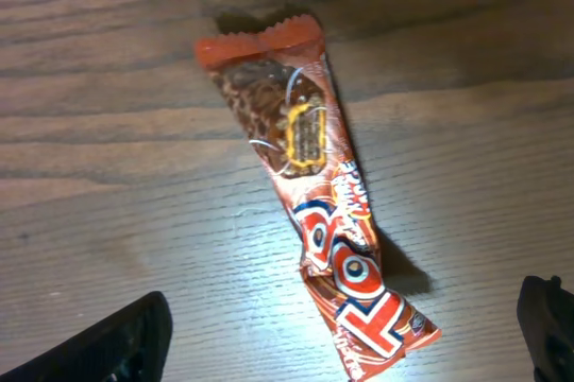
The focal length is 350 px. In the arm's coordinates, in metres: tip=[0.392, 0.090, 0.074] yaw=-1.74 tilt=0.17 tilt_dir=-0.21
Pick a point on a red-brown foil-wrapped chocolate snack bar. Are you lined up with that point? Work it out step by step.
Red-brown foil-wrapped chocolate snack bar: pixel (266, 67)
Spot straight below the gripper: (334, 232)
Gap right in the picture ≈ -0.027 m
Gap up in the picture ≈ 0.069 m
Picture right, in the arm's axes = (cos(yaw), sin(yaw)) = (cos(-1.74), sin(-1.74)) = (-0.168, -0.986)
Picture up, in the arm's axes = (-sin(yaw), cos(yaw)) = (0.986, -0.168)
Move = gap right * picture right + gap up * picture up = -0.027 * (-0.168, -0.986) + 0.069 * (0.986, -0.168) = (0.073, 0.015) m
Goal = tip + move = (0.392, 0.090) + (0.073, 0.015) = (0.465, 0.105) m
Length of the move = sqrt(0.073^2 + 0.015^2) = 0.075 m
Lined up (within 0.02 m)? 0.075 >= 0.02, so no
